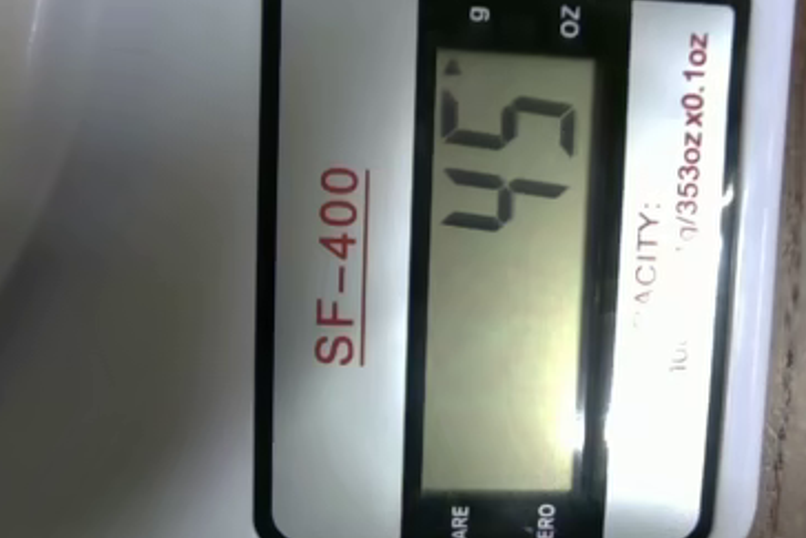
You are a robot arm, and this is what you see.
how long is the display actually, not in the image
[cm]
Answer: 5.2
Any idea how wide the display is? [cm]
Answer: 1.9
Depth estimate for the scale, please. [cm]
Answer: 8.8
